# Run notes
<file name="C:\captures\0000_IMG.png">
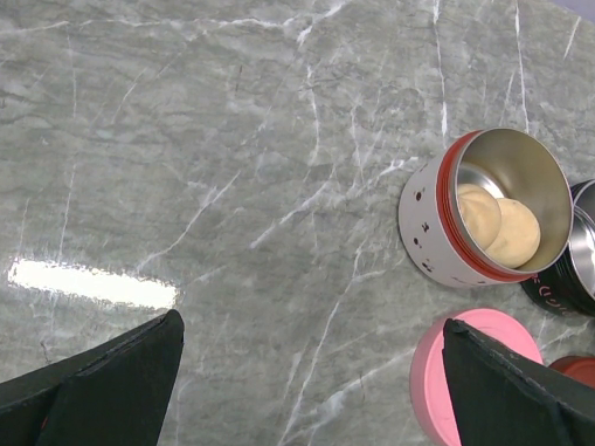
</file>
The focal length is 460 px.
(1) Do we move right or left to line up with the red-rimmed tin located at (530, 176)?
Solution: Relative to the gripper, the red-rimmed tin located at (530, 176) is on the right.
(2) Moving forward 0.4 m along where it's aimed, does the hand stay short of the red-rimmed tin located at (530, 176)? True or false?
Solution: False.
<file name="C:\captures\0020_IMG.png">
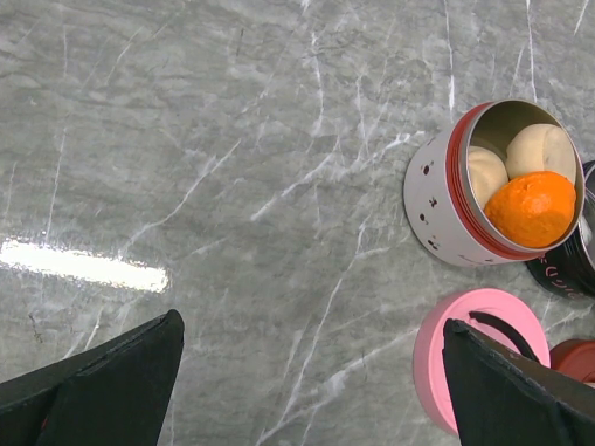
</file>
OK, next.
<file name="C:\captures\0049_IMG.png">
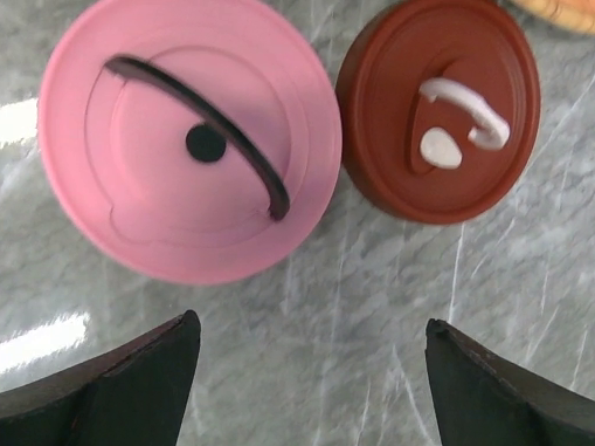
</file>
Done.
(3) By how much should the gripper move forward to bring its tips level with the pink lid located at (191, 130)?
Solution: The along-axis distance from the fingertips to the pink lid located at (191, 130) works out to 0.081 m.
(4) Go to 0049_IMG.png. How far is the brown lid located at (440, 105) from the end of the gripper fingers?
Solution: The brown lid located at (440, 105) sits 0.139 m from the gripper's fingertips.
